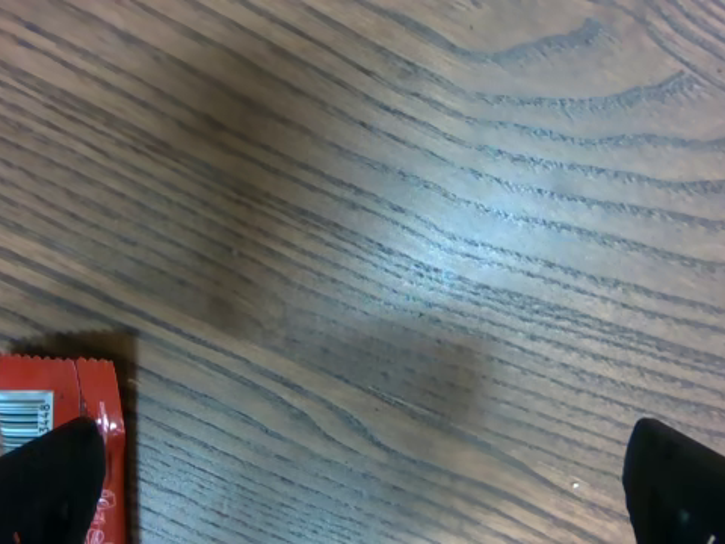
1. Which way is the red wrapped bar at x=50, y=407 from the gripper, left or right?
It's left for the red wrapped bar at x=50, y=407.
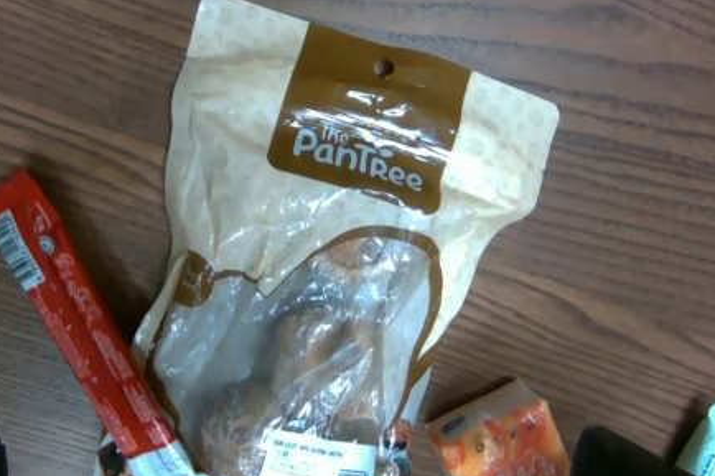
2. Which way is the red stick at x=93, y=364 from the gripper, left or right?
It's left for the red stick at x=93, y=364.
